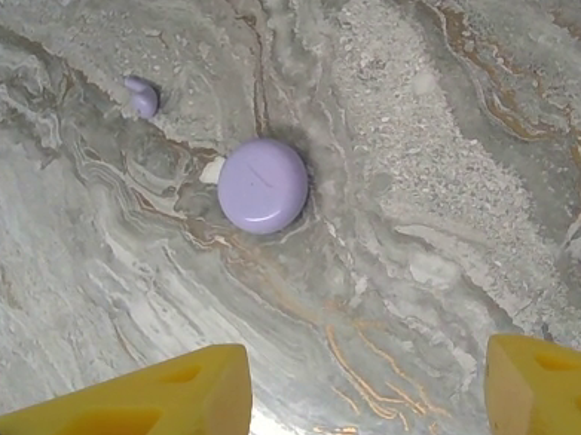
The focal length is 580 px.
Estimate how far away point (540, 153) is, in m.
0.269
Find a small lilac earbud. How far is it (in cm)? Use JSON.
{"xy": [143, 97], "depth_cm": 34.1}
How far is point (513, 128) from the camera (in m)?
0.275
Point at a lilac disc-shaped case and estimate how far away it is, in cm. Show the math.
Position in the image: (265, 184)
Edges: (263, 138), (263, 233)
Apparent size = 233 - 138 = 95 px
True size ≈ 4.9 cm
Depth = focal length · true size / apparent size = 580 · 4.9 / 95 = 29.9 cm
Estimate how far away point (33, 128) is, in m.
0.385
